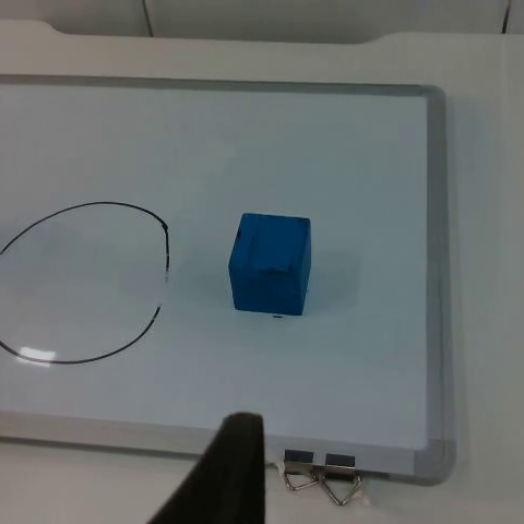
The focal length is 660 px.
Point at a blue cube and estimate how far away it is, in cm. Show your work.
Location: (270, 263)
Edges: (265, 313), (273, 215)
Size in pixels = √((273 - 265)² + (313 - 215)²) = 98 px
Physical size ≈ 6.8 cm
Distance = focal length × physical size / size in pixels = 660 × 6.8 / 98 = 45.8 cm
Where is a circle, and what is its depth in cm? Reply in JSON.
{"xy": [70, 282], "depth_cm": 49.7}
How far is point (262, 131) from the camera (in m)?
0.599
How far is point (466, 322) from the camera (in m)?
0.458
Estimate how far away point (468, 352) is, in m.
0.443
